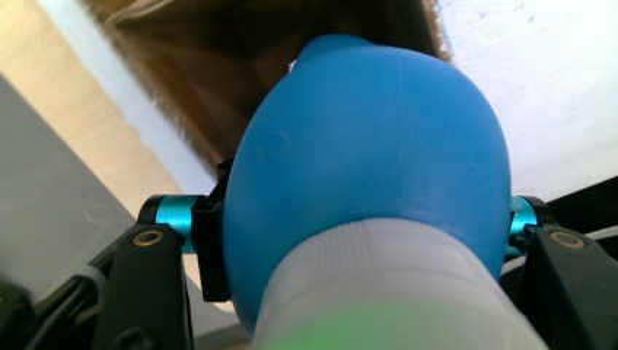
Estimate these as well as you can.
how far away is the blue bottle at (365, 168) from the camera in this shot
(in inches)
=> 3.0 inches
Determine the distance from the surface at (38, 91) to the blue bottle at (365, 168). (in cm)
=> 33.0 centimetres
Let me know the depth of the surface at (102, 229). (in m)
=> 0.339 metres
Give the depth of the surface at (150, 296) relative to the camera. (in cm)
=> 6.4 centimetres
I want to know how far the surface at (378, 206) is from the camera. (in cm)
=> 7.5 centimetres
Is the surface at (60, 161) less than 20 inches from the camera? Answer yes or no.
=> yes
